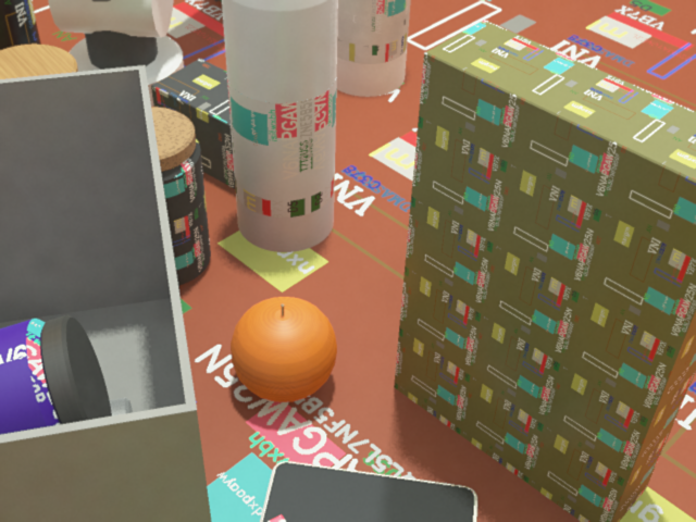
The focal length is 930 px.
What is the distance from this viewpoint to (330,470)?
648 mm

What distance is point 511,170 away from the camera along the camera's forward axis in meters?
0.516

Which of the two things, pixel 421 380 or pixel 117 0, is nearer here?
pixel 421 380

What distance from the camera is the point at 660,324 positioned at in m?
0.496

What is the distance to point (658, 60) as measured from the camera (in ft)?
3.558

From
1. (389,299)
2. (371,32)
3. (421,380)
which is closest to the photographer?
(421,380)

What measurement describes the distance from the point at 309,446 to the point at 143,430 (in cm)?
26.7

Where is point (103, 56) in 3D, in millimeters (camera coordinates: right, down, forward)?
(-251, -211, 960)

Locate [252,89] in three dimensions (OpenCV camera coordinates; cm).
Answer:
(-7.3, -13.1, 71.7)

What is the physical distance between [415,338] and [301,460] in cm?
11.9

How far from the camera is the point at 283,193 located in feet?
2.556

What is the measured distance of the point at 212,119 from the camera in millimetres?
850

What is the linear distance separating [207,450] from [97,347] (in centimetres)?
13.5

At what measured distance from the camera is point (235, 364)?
0.674 metres

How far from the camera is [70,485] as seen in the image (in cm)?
43.4

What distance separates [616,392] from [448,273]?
0.416 ft

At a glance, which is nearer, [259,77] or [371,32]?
[259,77]
